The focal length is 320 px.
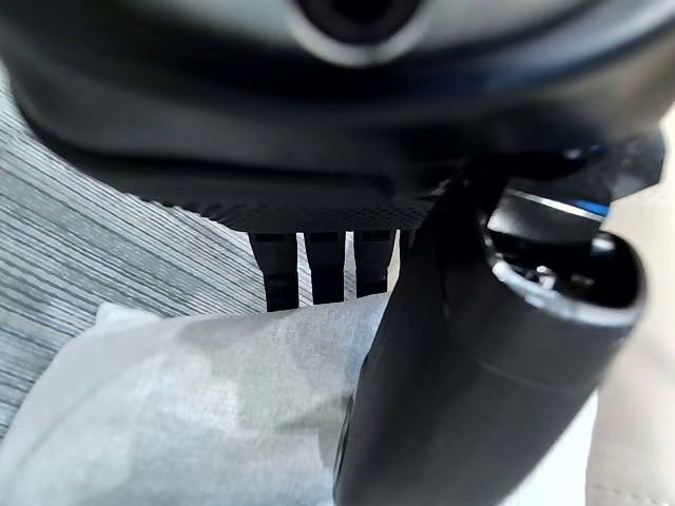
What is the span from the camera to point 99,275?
343 mm

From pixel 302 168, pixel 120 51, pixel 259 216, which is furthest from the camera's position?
pixel 259 216

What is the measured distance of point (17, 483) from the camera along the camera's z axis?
0.123 m

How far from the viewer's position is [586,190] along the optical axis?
0.199 feet

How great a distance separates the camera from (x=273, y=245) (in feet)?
0.411

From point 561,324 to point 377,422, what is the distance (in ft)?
0.191

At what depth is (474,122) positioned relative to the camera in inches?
2.11

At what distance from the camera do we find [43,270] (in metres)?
0.315

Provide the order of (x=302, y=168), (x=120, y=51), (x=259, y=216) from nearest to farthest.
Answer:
(x=120, y=51)
(x=302, y=168)
(x=259, y=216)

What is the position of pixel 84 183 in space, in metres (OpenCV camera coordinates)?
(-0.287, -0.087, 0.342)

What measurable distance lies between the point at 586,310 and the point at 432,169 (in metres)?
0.038

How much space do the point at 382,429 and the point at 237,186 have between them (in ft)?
0.244

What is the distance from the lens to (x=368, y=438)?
95 millimetres

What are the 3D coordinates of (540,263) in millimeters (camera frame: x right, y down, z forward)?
(38, 0, 64)

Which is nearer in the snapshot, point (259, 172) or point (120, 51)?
point (120, 51)

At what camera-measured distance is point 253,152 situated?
2.34 inches

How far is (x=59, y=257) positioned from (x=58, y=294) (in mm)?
37

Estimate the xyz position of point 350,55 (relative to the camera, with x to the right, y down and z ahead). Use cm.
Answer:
(0.0, -3.0, 4.6)

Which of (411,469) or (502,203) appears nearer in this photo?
(502,203)

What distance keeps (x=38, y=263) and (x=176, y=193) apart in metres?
0.361

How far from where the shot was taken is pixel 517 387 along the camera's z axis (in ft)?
0.214

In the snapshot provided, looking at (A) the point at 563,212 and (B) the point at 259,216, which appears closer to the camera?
(A) the point at 563,212

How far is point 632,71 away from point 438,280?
0.150 ft
